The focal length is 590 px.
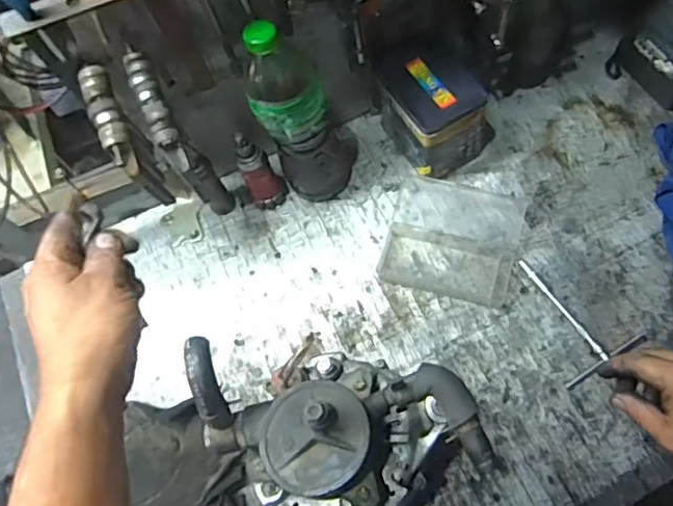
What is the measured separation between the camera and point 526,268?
713 millimetres

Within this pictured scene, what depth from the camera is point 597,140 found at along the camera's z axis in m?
0.767

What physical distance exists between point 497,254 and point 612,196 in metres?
0.181

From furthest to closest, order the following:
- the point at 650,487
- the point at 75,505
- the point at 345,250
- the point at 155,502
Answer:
the point at 345,250 → the point at 155,502 → the point at 650,487 → the point at 75,505

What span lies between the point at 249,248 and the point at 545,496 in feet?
1.502

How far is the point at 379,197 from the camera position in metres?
0.782

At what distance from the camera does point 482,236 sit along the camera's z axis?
0.740 m

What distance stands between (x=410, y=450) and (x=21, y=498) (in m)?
0.263

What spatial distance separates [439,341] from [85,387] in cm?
39.4

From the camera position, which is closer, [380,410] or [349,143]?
[380,410]

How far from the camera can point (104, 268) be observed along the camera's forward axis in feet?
1.526

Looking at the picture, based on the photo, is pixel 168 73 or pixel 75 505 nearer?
pixel 75 505

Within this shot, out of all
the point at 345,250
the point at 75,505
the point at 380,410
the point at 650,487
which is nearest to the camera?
the point at 75,505

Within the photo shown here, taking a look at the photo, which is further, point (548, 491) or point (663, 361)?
point (548, 491)

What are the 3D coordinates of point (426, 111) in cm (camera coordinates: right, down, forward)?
(10.7, -16.7, 67.8)

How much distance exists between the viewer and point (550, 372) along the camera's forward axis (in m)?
0.664

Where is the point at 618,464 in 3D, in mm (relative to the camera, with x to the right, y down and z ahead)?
(309, 232, 616)

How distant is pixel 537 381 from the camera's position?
0.663 metres

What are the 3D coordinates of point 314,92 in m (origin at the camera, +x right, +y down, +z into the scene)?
(-0.021, -0.168, 0.620)

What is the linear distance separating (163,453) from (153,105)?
1.239ft

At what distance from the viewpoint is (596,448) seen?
626 mm

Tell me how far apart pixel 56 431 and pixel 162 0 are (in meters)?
0.363

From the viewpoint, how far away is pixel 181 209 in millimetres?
820
